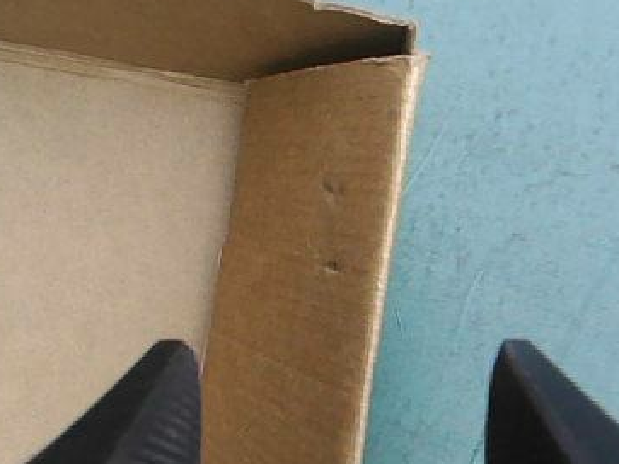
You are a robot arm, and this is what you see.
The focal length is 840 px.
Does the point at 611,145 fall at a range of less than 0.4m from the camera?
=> Yes.
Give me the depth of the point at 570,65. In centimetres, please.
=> 32.3
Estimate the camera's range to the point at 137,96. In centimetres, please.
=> 31.8
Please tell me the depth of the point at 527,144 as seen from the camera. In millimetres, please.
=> 323
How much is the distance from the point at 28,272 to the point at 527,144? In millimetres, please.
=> 194
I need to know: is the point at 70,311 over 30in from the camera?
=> No.
